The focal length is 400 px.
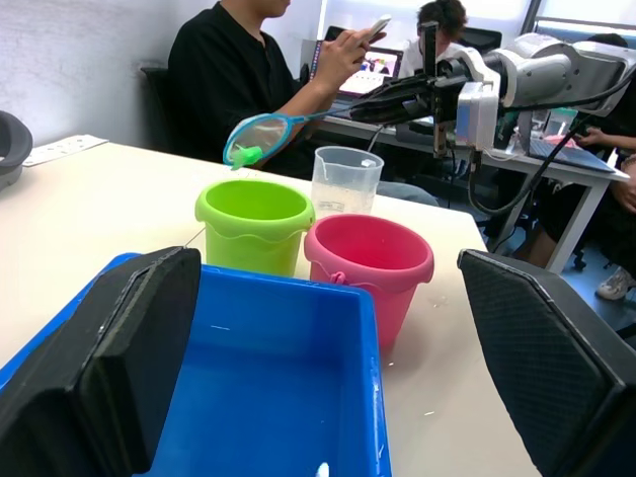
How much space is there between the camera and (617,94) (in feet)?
1.228

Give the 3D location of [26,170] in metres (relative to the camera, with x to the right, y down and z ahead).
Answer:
(-0.436, -0.101, 0.591)

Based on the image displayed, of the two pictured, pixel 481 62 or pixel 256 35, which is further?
pixel 256 35

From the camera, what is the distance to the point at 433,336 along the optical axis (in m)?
0.379

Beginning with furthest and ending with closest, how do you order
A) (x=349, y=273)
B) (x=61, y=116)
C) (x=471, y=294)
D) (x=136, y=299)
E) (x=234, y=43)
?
1. (x=234, y=43)
2. (x=61, y=116)
3. (x=349, y=273)
4. (x=471, y=294)
5. (x=136, y=299)

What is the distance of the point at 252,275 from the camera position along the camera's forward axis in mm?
289

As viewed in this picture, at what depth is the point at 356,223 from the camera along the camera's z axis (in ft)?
1.249

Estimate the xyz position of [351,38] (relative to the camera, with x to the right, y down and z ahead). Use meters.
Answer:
(0.075, -0.452, 0.900)

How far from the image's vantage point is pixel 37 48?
657mm

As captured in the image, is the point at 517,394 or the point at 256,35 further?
the point at 256,35

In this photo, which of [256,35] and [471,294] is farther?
[256,35]

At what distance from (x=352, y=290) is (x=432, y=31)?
0.213 m

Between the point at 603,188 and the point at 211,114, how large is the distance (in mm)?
1079

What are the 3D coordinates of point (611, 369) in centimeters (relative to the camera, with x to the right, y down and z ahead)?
(4.2, 1.9, 5.7)

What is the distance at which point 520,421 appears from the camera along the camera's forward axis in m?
0.076

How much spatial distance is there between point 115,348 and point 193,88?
3.120ft

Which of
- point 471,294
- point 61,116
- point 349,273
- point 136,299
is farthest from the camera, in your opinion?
point 61,116

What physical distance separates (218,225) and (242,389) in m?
0.140

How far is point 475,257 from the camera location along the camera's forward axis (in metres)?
0.095

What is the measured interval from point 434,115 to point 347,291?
0.178m

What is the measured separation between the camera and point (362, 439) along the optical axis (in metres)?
0.196

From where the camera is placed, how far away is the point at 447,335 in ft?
1.249

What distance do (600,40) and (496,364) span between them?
50.6 centimetres
